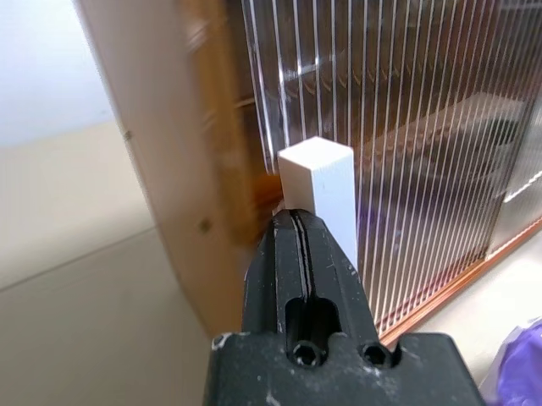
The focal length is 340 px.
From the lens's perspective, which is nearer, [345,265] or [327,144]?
[345,265]

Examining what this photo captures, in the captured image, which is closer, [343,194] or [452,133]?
[343,194]

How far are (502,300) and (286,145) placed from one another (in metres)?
0.226

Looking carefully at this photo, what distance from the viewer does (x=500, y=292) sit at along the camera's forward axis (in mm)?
244

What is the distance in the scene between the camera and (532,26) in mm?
146

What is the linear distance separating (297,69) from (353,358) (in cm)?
7.9

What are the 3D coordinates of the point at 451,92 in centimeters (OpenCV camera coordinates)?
(8.0, -5.0, 14.6)

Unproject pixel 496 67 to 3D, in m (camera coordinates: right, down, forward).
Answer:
(0.106, -0.065, 0.154)

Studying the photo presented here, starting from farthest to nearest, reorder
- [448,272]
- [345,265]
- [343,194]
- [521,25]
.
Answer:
1. [448,272]
2. [521,25]
3. [343,194]
4. [345,265]

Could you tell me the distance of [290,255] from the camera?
0.078 metres

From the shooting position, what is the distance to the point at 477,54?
0.475ft

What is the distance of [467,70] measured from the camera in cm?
14.6

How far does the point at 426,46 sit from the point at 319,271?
105 millimetres

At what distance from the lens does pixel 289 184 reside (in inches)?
4.15

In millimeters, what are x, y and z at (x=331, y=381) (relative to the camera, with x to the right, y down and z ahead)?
(10, 30, 55)

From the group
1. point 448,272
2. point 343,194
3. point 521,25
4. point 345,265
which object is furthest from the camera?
point 448,272

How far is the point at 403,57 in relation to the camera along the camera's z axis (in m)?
0.124

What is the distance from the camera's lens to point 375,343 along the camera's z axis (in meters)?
0.062

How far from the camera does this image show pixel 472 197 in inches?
7.62

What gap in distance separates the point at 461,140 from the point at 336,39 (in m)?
0.101

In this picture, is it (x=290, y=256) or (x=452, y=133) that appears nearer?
(x=290, y=256)
